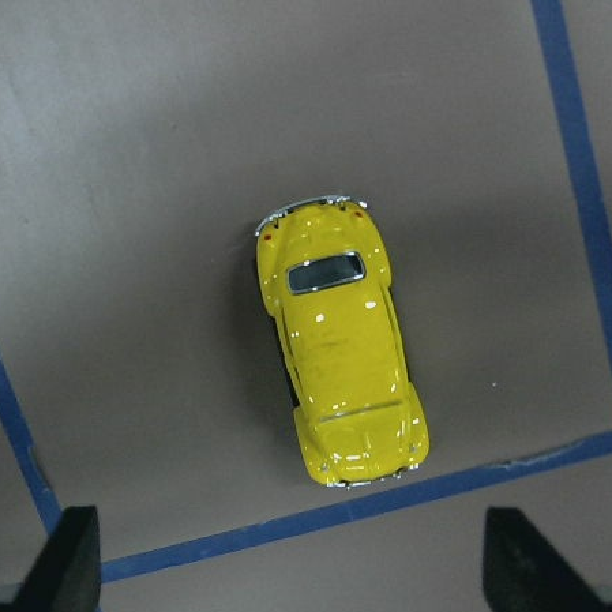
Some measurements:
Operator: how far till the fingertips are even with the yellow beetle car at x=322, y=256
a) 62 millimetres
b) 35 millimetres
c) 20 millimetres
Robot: a
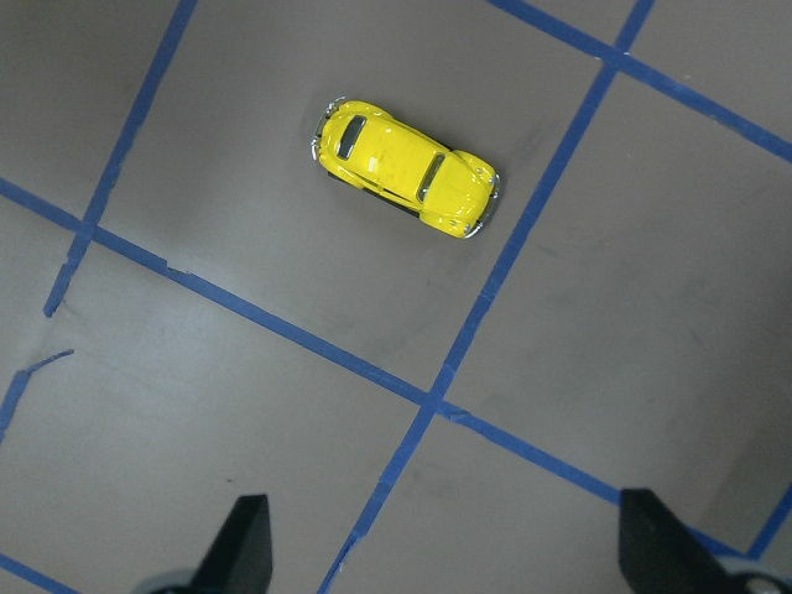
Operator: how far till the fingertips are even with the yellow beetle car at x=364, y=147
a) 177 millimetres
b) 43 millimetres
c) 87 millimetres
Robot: a
